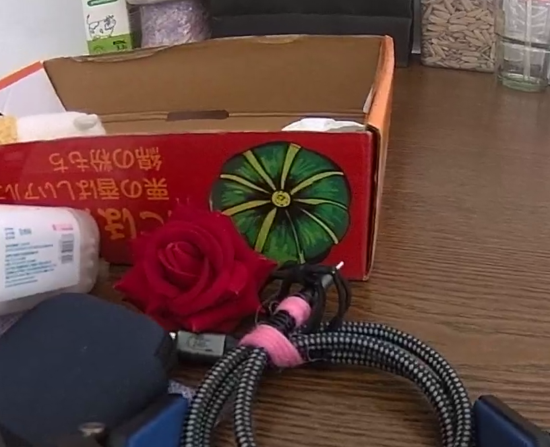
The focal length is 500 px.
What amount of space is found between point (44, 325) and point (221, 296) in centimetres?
6.9

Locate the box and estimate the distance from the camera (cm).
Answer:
(129, 174), 21.8 cm

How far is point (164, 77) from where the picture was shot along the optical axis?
1.438 ft

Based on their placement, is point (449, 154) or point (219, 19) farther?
point (219, 19)

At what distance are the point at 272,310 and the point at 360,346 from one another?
3.5 cm

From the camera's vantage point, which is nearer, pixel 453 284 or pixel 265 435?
pixel 265 435

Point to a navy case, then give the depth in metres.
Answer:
(42,390), 0.141 metres

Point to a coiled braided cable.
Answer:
[331, 424]

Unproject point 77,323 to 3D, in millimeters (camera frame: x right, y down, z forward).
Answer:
(-73, 35, 171)

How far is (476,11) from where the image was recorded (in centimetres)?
54.2

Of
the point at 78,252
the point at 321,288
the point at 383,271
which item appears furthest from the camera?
the point at 383,271

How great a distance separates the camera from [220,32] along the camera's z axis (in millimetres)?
647

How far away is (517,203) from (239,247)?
18.7 cm

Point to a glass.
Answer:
(527,56)

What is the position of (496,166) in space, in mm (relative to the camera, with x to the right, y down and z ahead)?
(156, -43, 331)

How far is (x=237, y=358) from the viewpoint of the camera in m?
0.168

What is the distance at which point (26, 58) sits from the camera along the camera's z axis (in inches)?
35.20

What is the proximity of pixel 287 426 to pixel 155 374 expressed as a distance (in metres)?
0.048

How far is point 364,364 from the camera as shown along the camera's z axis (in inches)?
7.17

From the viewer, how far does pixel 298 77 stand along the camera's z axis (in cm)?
41.3

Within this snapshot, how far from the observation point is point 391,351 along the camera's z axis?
166 millimetres

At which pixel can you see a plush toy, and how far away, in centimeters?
[21,127], 32.8 centimeters
